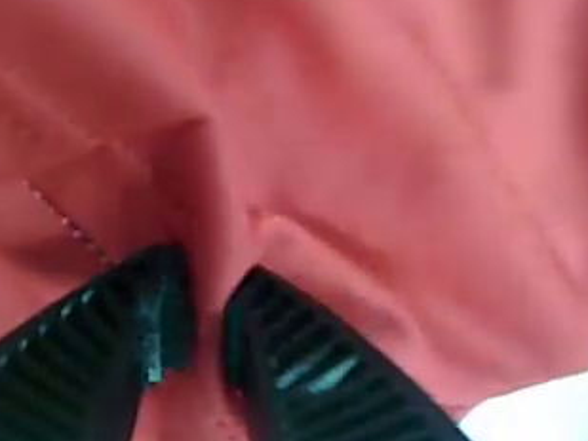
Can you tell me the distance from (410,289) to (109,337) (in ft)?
0.17

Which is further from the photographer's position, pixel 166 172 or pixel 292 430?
pixel 166 172

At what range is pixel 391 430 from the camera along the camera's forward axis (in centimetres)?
9.6

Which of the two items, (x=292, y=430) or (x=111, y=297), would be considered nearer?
(x=292, y=430)

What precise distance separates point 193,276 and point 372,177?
0.102 ft

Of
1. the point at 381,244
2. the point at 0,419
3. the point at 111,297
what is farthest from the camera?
the point at 381,244

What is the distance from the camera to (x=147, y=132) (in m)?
0.12

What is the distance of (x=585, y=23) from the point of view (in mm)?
140

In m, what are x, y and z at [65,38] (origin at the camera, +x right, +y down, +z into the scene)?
(-0.032, -0.025, 0.117)

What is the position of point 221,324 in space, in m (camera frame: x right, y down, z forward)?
(-0.010, 0.015, 0.125)

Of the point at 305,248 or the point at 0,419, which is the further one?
the point at 305,248

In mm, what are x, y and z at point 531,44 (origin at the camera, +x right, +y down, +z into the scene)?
(38, -28, 138)

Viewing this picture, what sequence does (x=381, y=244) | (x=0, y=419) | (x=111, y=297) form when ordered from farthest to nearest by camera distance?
(x=381, y=244)
(x=111, y=297)
(x=0, y=419)

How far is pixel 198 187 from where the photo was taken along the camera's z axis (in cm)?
12.5

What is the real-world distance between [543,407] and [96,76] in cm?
10.0

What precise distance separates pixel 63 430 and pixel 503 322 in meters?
0.08

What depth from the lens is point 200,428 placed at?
5.21 inches

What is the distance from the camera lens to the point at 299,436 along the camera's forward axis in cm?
9.4

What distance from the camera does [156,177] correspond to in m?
0.13

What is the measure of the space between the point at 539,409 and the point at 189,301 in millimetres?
72

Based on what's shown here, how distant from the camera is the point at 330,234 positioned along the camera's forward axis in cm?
13.5

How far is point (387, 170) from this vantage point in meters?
0.13
